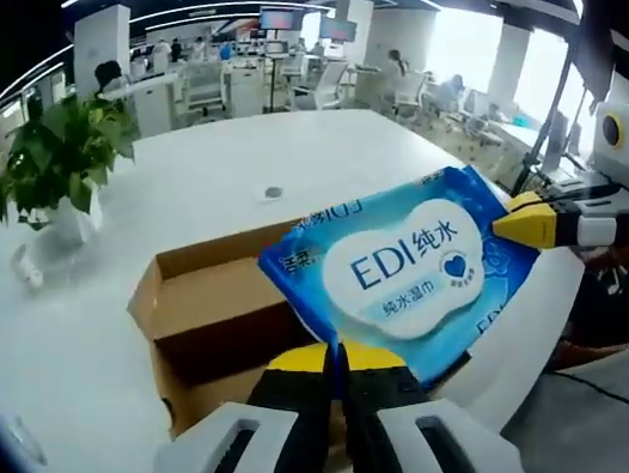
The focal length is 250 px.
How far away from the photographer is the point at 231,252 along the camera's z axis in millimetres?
368

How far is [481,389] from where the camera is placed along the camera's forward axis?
244 millimetres

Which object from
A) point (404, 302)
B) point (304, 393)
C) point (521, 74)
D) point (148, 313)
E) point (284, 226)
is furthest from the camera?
point (521, 74)

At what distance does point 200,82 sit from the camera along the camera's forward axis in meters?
2.308

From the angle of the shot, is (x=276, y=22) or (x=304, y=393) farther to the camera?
(x=276, y=22)

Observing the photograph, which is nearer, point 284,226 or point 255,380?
point 255,380

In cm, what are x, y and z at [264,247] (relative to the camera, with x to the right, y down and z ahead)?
(-7.8, 1.7, 38.9)

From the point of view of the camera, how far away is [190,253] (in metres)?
0.341

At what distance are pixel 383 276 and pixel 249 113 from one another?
314.6cm

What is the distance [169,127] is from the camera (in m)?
2.430

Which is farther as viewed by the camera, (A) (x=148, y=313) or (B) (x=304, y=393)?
(A) (x=148, y=313)

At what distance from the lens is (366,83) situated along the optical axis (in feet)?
11.594

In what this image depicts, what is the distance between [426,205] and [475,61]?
5372 mm

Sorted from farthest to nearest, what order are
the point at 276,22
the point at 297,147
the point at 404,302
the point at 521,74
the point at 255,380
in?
the point at 521,74, the point at 276,22, the point at 297,147, the point at 255,380, the point at 404,302

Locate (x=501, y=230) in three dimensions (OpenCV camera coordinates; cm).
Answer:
(12.8, -0.3, 13.9)

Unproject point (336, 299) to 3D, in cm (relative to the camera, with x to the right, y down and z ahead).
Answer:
(1.1, 3.2, 12.5)

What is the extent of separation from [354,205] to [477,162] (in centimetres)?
355.0

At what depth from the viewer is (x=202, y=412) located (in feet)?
0.717

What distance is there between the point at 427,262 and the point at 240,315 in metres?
0.181

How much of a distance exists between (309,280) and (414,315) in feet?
0.197

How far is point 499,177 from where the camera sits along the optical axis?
234.4cm

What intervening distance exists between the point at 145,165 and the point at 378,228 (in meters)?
0.764

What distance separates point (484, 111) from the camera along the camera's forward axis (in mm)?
3048
